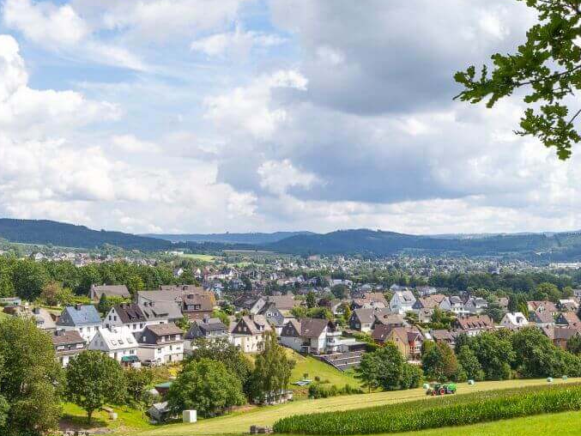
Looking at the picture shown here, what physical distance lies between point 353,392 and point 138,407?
27.3 meters

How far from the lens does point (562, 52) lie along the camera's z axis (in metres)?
5.51

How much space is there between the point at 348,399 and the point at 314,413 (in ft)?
79.1

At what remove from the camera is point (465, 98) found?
18.4 feet

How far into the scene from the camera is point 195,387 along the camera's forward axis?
64.4m

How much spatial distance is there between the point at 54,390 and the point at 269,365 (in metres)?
23.1

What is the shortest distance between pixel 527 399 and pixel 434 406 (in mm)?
6855

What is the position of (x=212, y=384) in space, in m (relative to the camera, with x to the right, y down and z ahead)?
(-7.90, 16.92, 64.74)

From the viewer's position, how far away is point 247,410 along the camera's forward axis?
67335mm

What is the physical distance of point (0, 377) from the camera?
56.2 metres

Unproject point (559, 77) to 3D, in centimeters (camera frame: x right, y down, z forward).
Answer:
(271, -142, 568)

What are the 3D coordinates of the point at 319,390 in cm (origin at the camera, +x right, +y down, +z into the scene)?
(404, 2187, 7991)

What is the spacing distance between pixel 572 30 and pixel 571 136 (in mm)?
1212

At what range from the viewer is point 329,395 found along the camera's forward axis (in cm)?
7880

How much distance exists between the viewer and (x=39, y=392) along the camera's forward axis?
56.3m

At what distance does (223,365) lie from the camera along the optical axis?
70106mm

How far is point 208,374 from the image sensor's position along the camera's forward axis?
65.1 m
